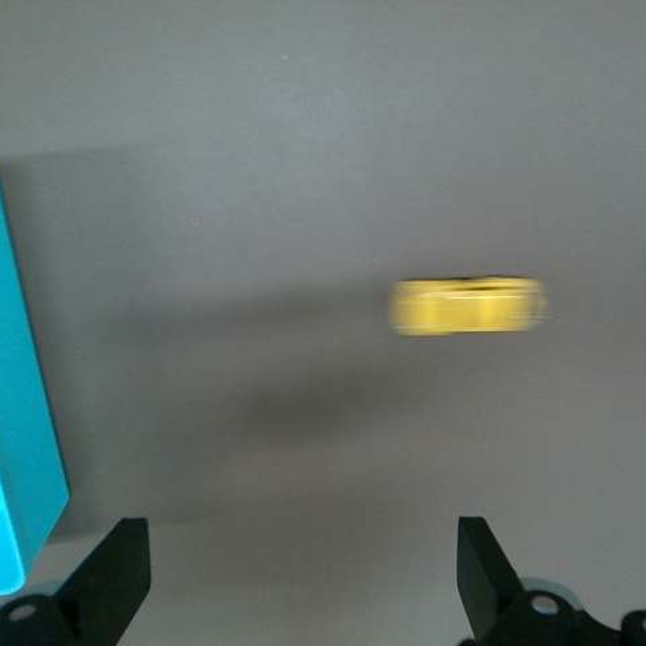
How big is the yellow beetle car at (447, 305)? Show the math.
Real size ≈ 13.8 cm
Endpoints: (391, 308), (546, 302)
Apparent size = √((546 - 391)² + (308 - 302)²) = 155 px
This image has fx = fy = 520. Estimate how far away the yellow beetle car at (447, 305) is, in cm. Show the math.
Depth = focal length × real size / apparent size = 520 × 13.8 / 155 = 46.3 cm
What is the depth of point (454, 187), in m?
0.430
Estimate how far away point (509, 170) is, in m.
0.430
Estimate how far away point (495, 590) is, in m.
0.113
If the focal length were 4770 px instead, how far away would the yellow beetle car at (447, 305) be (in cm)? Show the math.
Depth = focal length × real size / apparent size = 4770 × 13.8 / 155 = 424.7 cm
